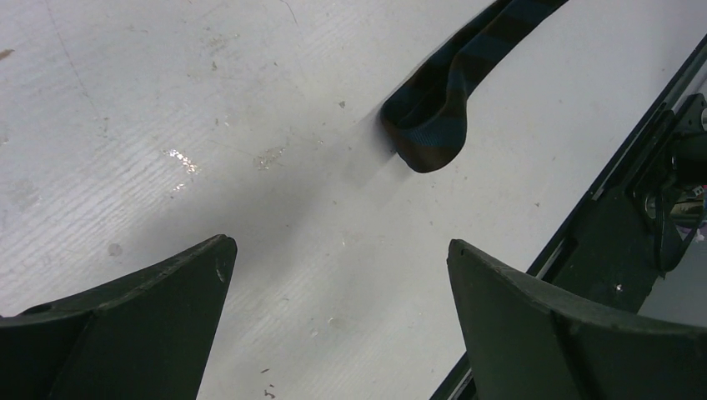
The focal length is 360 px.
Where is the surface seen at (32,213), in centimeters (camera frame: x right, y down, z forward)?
(-16.4, 0.5, 18.2)

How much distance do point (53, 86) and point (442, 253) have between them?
272 mm

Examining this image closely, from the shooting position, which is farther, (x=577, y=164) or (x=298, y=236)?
(x=577, y=164)

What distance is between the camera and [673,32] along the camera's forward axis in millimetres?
436

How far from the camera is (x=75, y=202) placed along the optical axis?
19.0 cm

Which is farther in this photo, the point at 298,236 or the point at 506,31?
the point at 506,31

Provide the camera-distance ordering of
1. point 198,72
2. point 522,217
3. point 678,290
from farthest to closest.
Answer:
point 678,290 → point 522,217 → point 198,72

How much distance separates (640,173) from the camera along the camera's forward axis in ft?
1.319

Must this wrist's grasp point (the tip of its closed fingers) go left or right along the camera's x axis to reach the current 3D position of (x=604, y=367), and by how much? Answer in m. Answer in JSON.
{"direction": "right", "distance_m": 0.045}

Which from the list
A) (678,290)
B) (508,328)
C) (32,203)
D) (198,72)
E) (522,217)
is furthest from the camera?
(678,290)

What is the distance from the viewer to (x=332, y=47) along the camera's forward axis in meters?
0.251

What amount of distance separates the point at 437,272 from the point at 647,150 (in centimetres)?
32.9

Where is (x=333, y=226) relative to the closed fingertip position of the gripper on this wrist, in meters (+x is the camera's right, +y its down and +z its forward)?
(-0.008, -0.002, 0.102)

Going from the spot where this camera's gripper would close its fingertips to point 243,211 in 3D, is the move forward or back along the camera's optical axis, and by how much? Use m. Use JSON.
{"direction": "forward", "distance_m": 0.077}

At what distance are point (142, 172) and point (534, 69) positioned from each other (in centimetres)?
33.7

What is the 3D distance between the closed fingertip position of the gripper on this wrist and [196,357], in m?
0.065

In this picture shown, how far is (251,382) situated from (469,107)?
0.266 meters

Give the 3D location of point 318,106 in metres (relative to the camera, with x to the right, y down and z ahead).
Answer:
(-0.022, -0.067, 0.247)

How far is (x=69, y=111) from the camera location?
0.620ft

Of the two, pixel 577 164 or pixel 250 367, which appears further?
pixel 577 164

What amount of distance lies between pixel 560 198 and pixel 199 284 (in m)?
0.348

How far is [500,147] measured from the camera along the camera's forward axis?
0.318m

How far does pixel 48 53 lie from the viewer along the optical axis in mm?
185

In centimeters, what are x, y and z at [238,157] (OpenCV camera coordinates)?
(-7.0, -2.9, 22.5)

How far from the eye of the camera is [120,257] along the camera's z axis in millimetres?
199

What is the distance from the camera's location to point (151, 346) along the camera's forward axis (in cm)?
9.0

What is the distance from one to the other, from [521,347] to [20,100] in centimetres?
24.4
